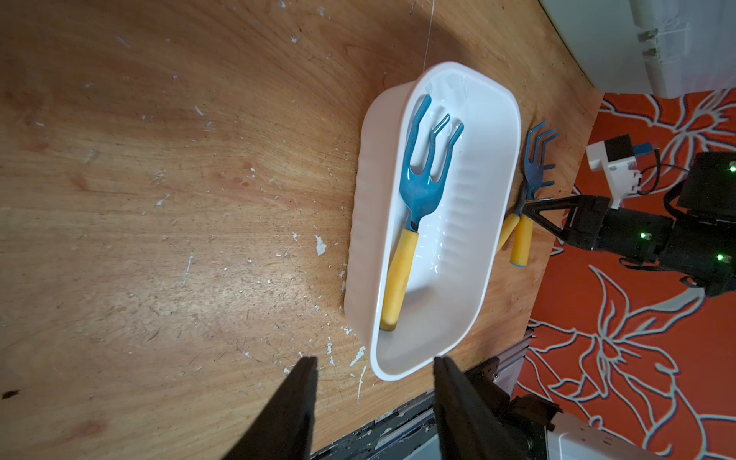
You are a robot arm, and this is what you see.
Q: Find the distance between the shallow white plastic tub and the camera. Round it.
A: The shallow white plastic tub is at a depth of 0.30 m.
